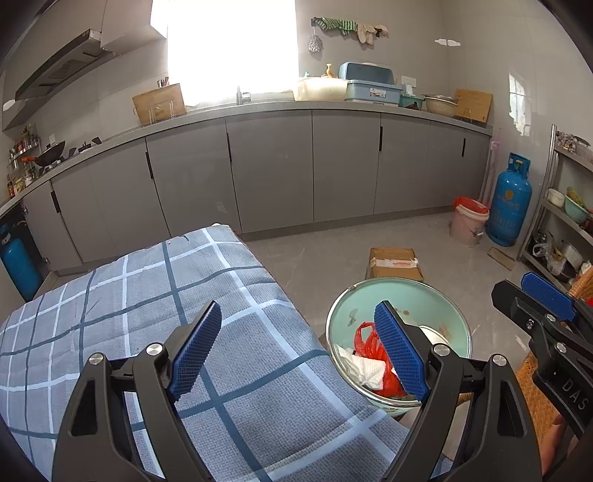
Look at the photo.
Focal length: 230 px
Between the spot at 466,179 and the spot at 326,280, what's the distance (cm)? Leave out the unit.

149.2

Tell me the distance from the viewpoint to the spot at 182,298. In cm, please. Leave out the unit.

33.1

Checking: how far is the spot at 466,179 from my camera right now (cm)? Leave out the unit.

145.2

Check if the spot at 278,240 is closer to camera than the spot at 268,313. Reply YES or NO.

NO

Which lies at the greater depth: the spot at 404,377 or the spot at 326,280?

spot at 326,280

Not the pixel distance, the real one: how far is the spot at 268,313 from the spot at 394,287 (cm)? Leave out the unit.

21.3

